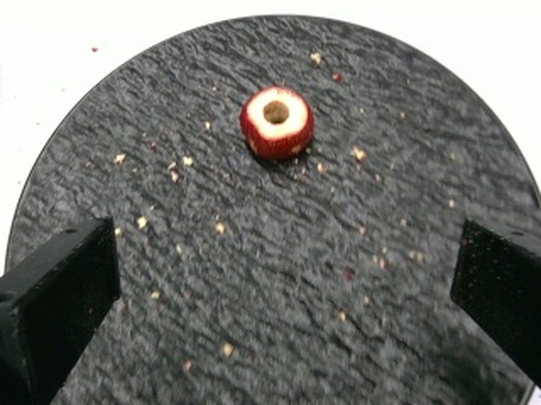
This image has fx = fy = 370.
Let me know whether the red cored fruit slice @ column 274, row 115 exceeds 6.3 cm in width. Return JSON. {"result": false}
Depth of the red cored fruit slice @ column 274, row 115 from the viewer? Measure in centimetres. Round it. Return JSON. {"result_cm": 15}
